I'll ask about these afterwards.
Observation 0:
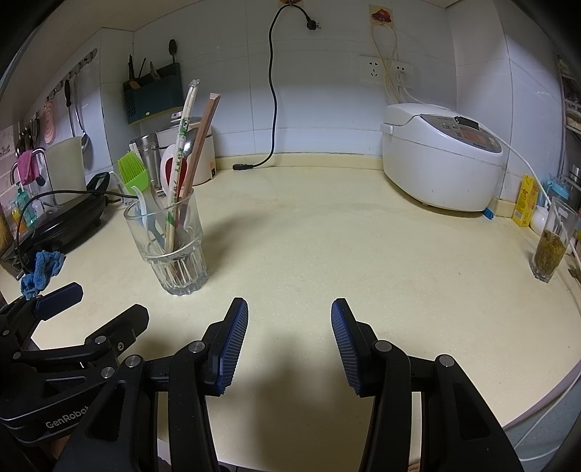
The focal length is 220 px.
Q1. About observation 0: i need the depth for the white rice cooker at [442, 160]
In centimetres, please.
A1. 30.1cm

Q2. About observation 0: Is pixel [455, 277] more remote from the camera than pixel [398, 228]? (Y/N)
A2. N

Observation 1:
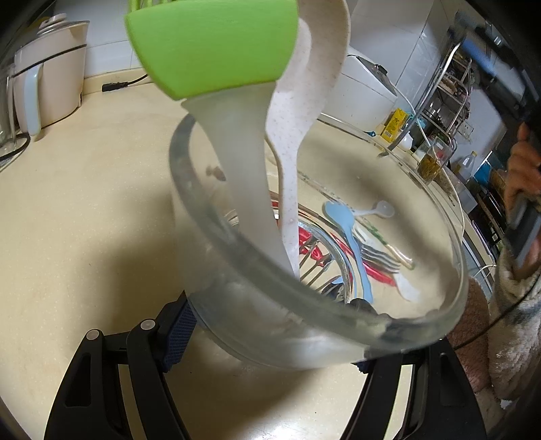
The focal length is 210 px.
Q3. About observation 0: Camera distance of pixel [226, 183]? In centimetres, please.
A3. 57.4cm

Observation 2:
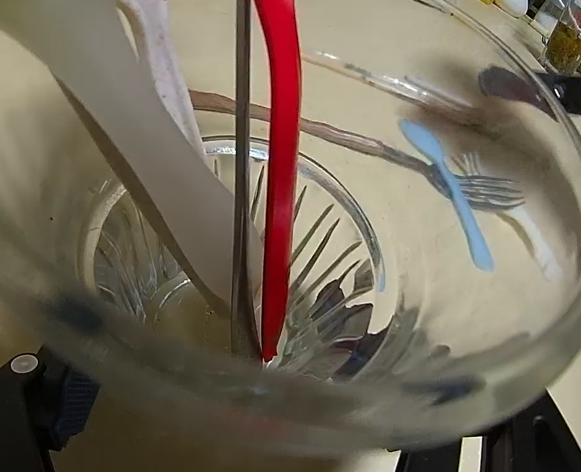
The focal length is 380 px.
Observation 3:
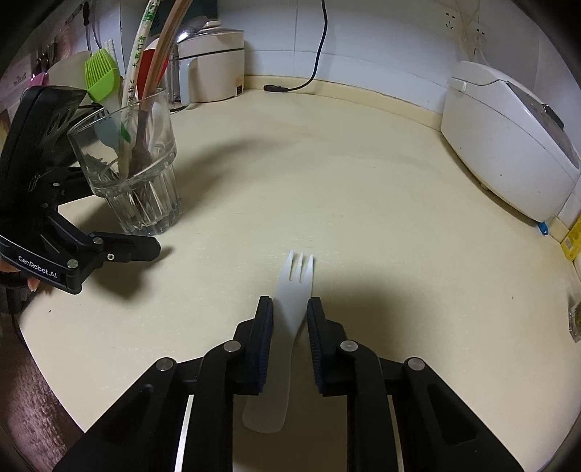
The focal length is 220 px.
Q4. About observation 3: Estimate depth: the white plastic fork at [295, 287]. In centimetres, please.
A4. 14.0cm

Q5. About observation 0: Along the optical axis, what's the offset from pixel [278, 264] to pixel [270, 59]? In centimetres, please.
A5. 17.4cm

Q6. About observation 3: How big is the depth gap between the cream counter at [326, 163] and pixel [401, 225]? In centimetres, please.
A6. 6.2cm

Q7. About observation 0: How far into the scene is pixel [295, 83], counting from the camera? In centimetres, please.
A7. 52.6cm

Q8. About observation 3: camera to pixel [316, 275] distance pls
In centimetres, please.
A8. 14.9cm

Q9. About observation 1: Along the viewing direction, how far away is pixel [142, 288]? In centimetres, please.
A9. 11.1cm

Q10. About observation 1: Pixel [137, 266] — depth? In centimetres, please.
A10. 11.9cm

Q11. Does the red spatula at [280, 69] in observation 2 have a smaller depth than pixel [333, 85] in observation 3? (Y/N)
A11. Y

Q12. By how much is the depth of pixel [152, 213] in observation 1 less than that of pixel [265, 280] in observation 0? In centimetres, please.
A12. 11.0cm

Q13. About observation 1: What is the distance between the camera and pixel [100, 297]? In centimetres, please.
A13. 9.5cm

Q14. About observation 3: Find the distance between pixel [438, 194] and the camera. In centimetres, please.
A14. 22.6cm

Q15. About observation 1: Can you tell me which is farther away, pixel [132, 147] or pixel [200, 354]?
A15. pixel [132, 147]

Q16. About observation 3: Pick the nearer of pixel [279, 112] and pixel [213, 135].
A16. pixel [213, 135]

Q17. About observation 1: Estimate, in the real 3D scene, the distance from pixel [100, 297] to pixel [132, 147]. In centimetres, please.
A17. 17.8cm

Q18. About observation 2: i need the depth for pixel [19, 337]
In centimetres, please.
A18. 10.1cm

